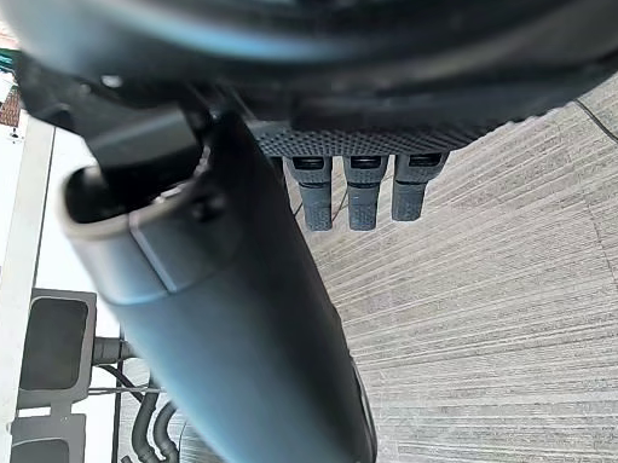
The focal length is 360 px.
the drain pipes near (143, 430) camera depth	110.1 centimeters
distance from the drain pipes near (143, 430) to point (571, 363)	114.6 centimeters
point (521, 444) observed depth	61.5 centimeters
estimated 3D distance, point (442, 374) to point (521, 444)	19.9 centimeters
point (571, 363) z distance from camera	57.5 centimeters
depth reading for point (311, 289)	6.7 centimeters
sensor-to-point (259, 423) distance	6.4 centimeters
point (442, 374) observed depth	77.8 centimeters
